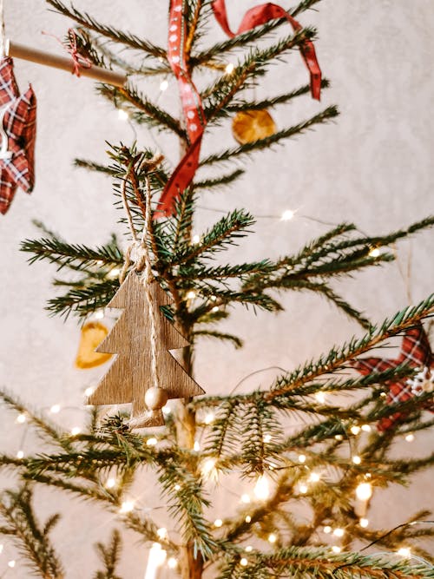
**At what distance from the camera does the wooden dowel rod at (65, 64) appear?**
The camera is separated from the wooden dowel rod at (65, 64) by 61.4 centimetres.

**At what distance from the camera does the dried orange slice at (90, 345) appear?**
The camera is separated from the dried orange slice at (90, 345) by 77.7 centimetres.

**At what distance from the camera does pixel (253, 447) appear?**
The camera is separated from pixel (253, 447) by 51.5 centimetres.

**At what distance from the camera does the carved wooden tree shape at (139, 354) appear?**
The camera is separated from the carved wooden tree shape at (139, 354) by 49.7 centimetres.

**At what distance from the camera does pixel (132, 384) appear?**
The camera is separated from pixel (132, 384) by 49.5 centimetres.

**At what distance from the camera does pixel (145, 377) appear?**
The camera is separated from pixel (145, 377) by 49.5 centimetres.

